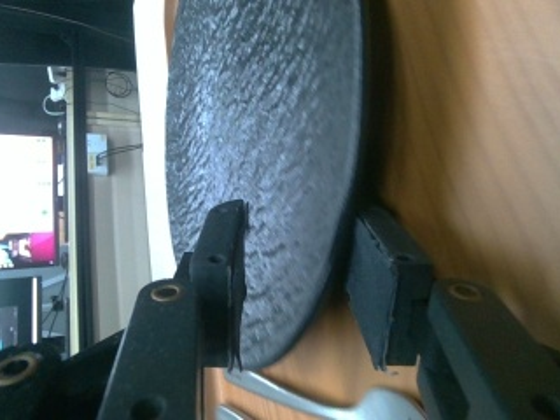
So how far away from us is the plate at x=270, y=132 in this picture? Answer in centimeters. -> That's 15 centimeters.
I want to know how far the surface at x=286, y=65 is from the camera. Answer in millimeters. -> Roughly 137 millimeters.
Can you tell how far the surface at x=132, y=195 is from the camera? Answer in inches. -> It's roughly 60 inches from the lens.
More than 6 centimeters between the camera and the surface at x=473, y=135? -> yes
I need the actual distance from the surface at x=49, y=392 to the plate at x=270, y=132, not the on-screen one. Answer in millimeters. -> 118 millimeters
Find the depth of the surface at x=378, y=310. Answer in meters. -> About 0.08 meters from the camera.
